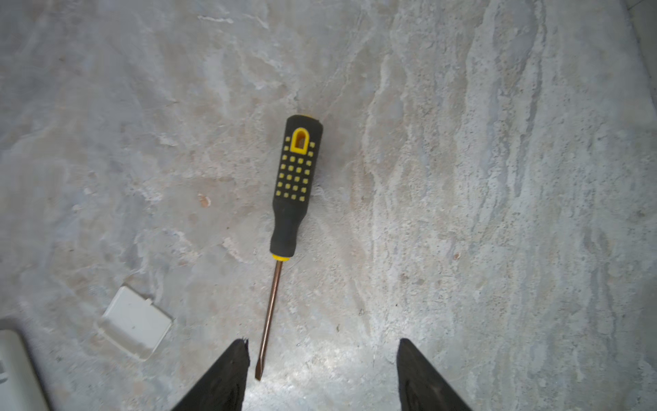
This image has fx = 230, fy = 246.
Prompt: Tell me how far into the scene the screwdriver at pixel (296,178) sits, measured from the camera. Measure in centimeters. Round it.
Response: ~15 centimeters.

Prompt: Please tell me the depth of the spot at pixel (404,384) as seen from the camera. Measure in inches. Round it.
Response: ~3 inches.

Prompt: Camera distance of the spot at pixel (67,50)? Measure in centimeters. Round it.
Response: ~18 centimeters.

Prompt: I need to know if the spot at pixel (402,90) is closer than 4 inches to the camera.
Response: No.

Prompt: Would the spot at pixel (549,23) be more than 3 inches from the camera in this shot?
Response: Yes.

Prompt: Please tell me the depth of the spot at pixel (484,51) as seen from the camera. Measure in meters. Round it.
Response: ~0.17 meters.

